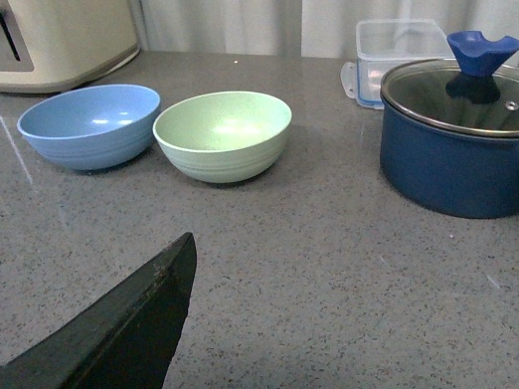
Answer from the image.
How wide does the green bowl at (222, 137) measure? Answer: 12.4 cm
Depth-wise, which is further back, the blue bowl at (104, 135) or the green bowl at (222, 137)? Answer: The green bowl
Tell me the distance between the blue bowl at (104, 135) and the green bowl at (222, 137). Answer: 11.9 cm
